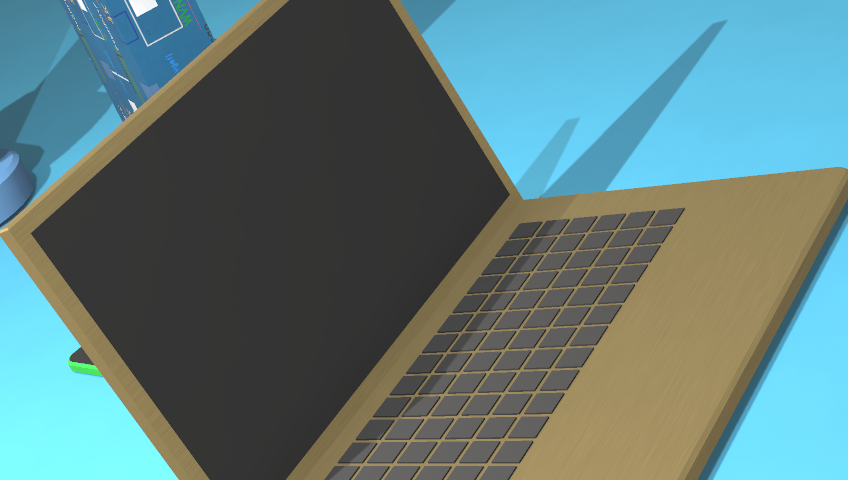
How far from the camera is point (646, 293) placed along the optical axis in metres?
0.938

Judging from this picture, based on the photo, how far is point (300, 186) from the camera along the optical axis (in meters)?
0.956

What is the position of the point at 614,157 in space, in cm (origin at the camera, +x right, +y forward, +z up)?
(12.1, 112.7, 5.2)

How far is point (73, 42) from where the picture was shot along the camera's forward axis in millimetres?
1899

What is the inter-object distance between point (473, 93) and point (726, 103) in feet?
0.800

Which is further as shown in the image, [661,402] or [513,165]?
[513,165]

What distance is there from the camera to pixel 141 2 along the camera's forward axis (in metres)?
1.246

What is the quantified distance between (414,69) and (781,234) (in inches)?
9.67

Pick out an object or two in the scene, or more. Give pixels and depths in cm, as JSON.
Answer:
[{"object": "laptop", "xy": [401, 275], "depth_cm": 99.9}]

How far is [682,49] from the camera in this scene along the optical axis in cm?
123.5

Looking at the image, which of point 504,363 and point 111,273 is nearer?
point 111,273

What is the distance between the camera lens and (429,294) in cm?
101.3

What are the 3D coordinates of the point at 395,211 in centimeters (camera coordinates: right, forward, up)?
(-1.6, 100.8, 1.6)

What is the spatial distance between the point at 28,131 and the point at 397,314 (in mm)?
791

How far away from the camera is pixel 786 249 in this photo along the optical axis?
3.021 ft

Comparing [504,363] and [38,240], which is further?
[504,363]

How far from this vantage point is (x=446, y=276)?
3.373 ft

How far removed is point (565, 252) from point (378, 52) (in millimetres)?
159
